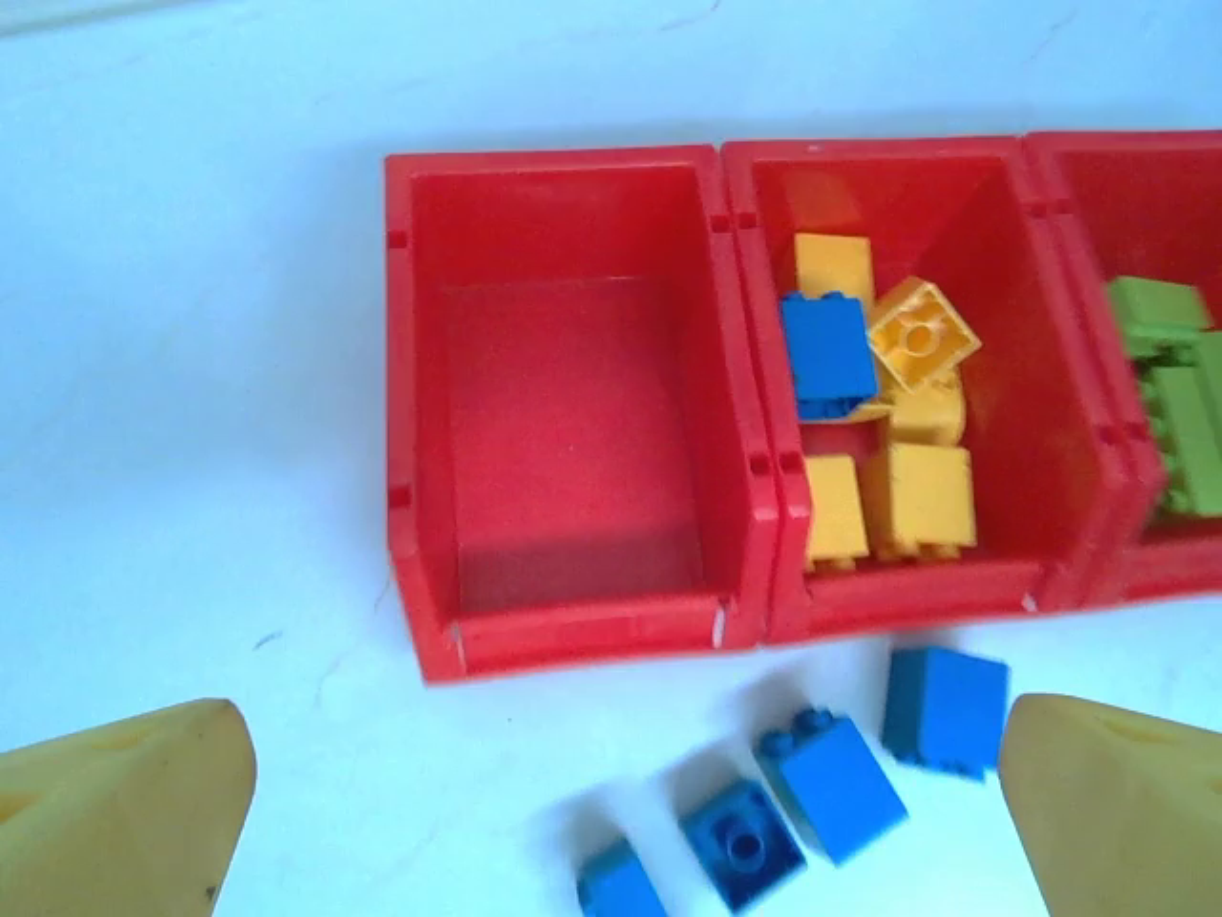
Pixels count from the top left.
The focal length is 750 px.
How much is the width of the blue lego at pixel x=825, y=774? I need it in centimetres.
About 3.5 centimetres, judging by the image.

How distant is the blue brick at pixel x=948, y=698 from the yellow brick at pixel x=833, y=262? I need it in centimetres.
About 17.6 centimetres apart.

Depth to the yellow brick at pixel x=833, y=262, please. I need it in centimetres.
It's roughly 31.3 centimetres from the lens.

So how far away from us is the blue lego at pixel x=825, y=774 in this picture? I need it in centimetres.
It's 25.9 centimetres away.

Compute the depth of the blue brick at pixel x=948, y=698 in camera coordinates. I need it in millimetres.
Its depth is about 270 millimetres.

